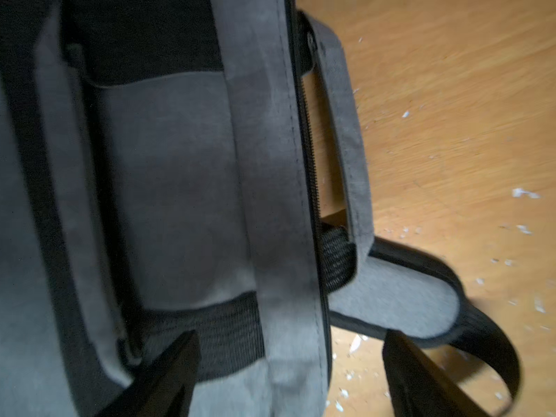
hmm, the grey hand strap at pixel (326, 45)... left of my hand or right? right
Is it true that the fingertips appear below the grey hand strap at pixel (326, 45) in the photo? yes
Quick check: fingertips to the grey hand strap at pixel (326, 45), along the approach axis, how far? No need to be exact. 0.10 meters
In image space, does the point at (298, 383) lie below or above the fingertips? below
